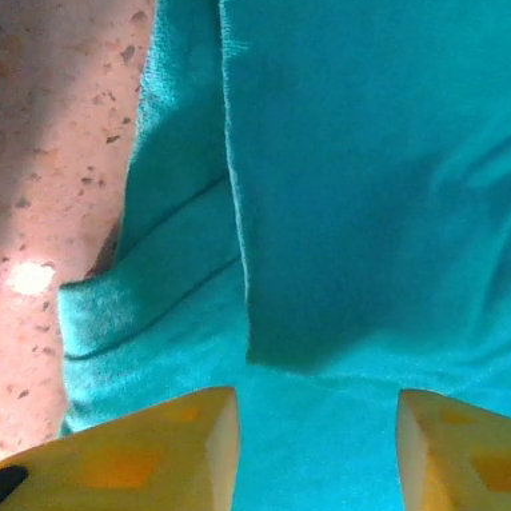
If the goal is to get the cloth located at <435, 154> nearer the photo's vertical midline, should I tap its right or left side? right
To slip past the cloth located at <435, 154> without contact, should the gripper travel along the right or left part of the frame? left
